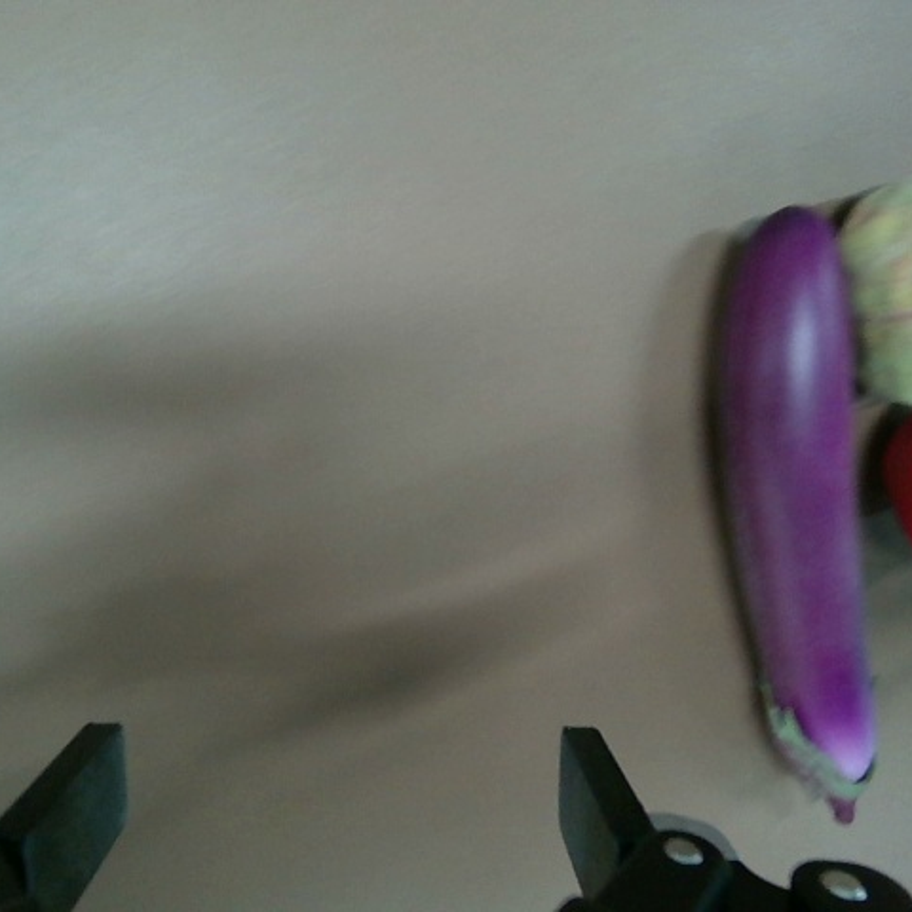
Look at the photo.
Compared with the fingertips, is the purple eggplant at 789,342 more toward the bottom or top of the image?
The purple eggplant at 789,342 is closer to the top edge than the fingertips.

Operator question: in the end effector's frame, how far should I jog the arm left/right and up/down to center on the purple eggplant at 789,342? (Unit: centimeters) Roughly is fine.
In the end effector's frame, pointing the fingers straight at the purple eggplant at 789,342 calls for a shift of 13 centimeters to the right and 9 centimeters up.

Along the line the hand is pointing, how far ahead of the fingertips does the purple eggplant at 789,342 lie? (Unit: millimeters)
Along the tool axis, the purple eggplant at 789,342 sits beyond the tool tip by 70 millimeters.

